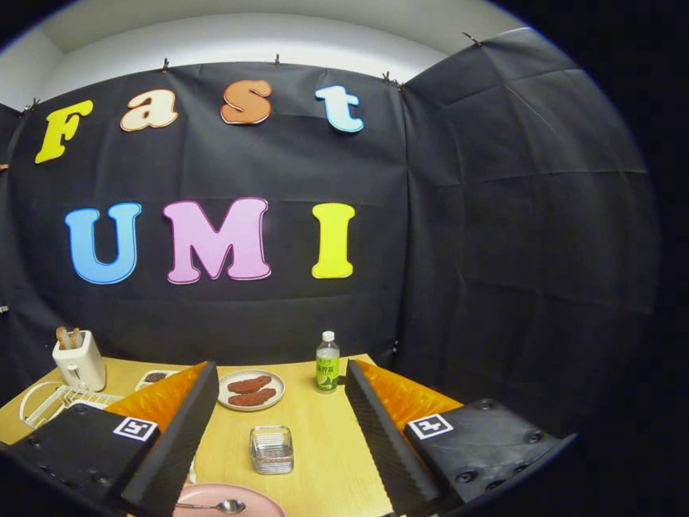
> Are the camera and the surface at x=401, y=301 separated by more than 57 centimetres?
Yep.
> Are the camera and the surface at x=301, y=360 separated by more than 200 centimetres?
Nope.
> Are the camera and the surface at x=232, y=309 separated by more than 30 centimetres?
Yep.
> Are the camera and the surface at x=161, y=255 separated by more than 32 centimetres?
Yep.
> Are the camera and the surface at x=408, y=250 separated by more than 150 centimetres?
Nope.
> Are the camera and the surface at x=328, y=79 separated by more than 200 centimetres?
Nope.
